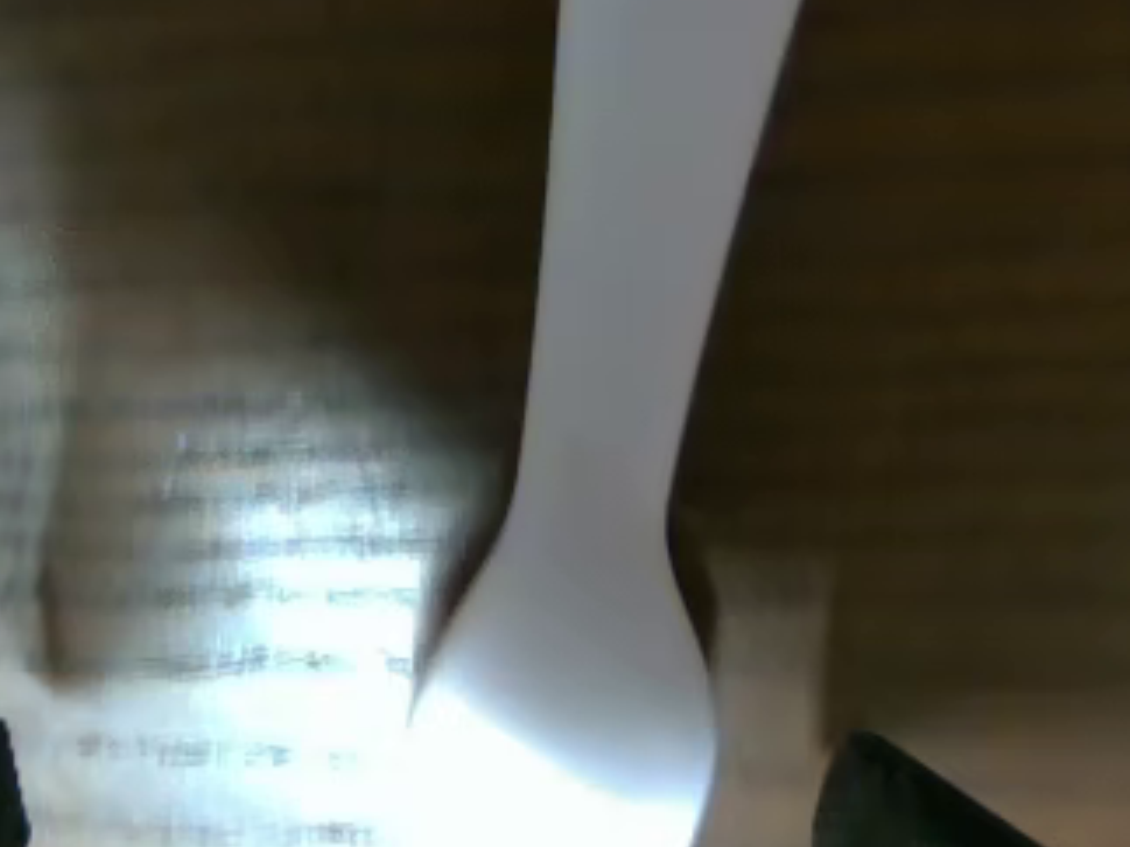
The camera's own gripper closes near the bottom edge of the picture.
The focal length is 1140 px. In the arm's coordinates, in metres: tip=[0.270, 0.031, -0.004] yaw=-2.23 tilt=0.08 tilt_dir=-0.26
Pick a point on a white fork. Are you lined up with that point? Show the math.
White fork: at (565, 719)
Where the gripper would land: (401, 797)
Offset right in the image ≈ 0.013 m
Offset up in the image ≈ 0.010 m
Image right, in the arm's axes = (cos(yaw), sin(yaw)) = (cos(-2.23), sin(-2.23)) = (-0.612, -0.790)
Image up, in the arm's axes = (-sin(yaw), cos(yaw)) = (0.790, -0.612)
Move = offset right · image right + offset up · image up = 0.013 · (-0.612, -0.790) + 0.010 · (0.790, -0.612) = (0.000, -0.016) m
Target = tip + move = (0.270, 0.031) + (0.000, -0.016) = (0.270, 0.015) m
Distance to move = √(0.000² + (-0.016)²) = 0.016 m
Lined up (within 0.02 m)? 0.016 < 0.02, so yes
